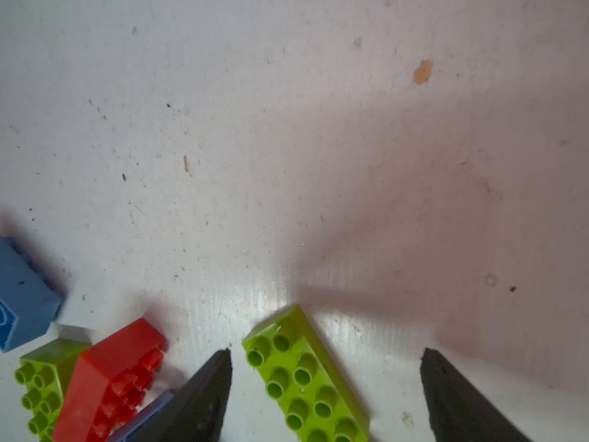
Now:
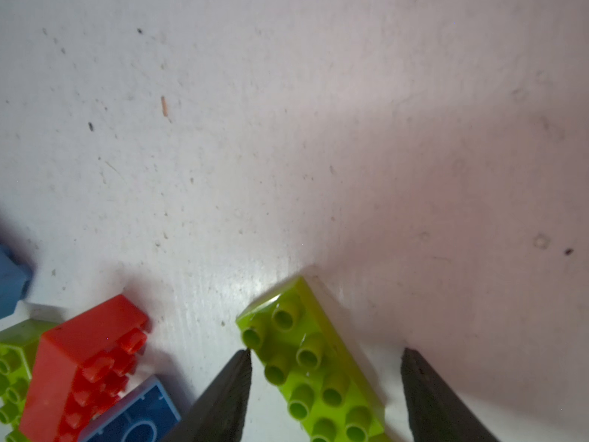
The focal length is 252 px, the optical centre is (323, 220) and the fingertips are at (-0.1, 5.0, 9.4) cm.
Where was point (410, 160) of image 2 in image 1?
[384, 212]
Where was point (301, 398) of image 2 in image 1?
[297, 411]
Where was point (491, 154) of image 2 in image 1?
[447, 210]
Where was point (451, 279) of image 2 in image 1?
[421, 310]
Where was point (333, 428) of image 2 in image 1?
[324, 437]
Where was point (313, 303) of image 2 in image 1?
[307, 329]
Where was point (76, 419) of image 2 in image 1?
[102, 429]
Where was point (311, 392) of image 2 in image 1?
[305, 406]
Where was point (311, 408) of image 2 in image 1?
[305, 420]
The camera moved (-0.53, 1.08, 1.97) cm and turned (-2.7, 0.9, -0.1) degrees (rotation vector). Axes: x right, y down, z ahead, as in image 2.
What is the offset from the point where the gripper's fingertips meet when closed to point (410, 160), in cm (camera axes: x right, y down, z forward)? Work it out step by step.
Match in image 1: (384, 212)
Lens distortion: small
Without the rotation = (384, 212) rotated by (2.7, -0.9, 0.1) degrees = (380, 200)
Disparity in y = 200 - 160 = 40 px
Pixels from centre = 200 - 220 = -20 px
Depth = (focal length × move down - pixels from centre × move ahead) / disparity = (252 × 1.08 - (-20) × 1.97) / 40 = (272.16 - (-39.4)) / 40 = 311.56 / 40 = 7.8 cm
Right of the camera = (x - centre x) × depth / focal length = (410 - 323) × 7.8 / 252 = 2.7 cm
Down from the camera = (y - centre y) × depth / focal length = (160 - 220) × 7.8 / 252 = -1.9 cm
Offset = (right, down, depth) - fingertips = (2.7, -1.9, 7.8) - (-0.1, 5.0, 9.4) = (2.8, -6.9, -1.6) cm
Would the fingertips close on that exact spot? no
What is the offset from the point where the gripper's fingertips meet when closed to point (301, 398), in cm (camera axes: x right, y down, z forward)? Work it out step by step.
Match in image 1: (297, 411)
Lens distortion: small
Without the rotation = (297, 411) rotated by (2.7, -0.9, 0.1) degrees = (294, 393)
Disparity in x = 294 - 301 = -7 px, too small to triangulate
Estimated depth ≈ 9.4 cm
Right of the camera ≈ -0.8 cm
Down from the camera ≈ 6.2 cm
Offset = (right, down, depth) - fingertips = (-0.8, 6.2, 9.4) - (-0.1, 5.0, 9.4) = (-0.7, 1.2, 0.0) cm
Would the fingertips close on that exact spot? maybe
